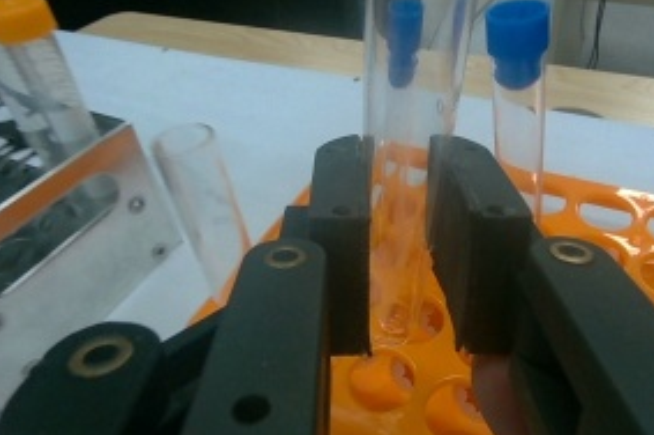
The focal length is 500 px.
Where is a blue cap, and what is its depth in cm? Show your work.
Position in the image: (516, 17)
Endpoints: (517, 1), (517, 86)
Size in the image = 86 − 1 = 85 px
Real size ≈ 2.2 cm
Distance = focal length × real size ÷ size in the image = 500 × 2.2 ÷ 85 = 12.9 cm
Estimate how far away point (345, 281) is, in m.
0.079
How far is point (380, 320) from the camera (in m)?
0.103
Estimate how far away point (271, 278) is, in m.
0.068
